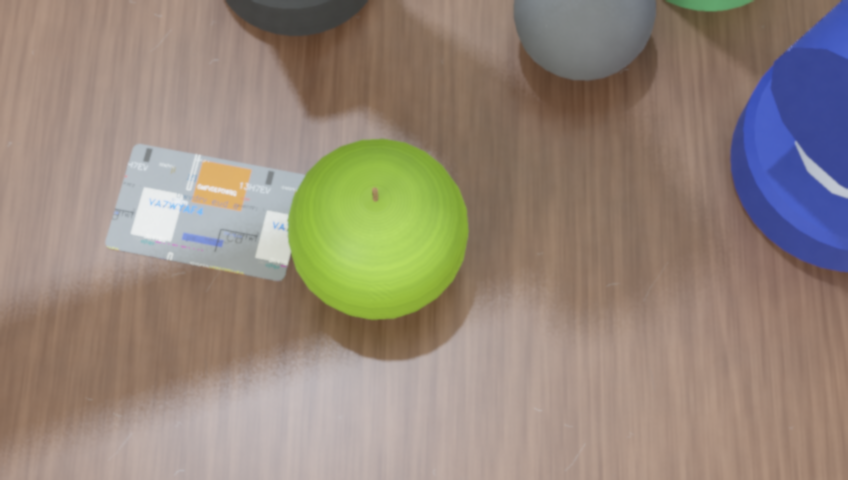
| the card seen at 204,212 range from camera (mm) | 618 |
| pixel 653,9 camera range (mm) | 604 |
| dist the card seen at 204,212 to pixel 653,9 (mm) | 229 |
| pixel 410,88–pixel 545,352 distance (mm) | 146 |
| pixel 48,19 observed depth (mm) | 652 |
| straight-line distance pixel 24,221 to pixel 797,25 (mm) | 388 |
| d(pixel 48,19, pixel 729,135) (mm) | 340 |
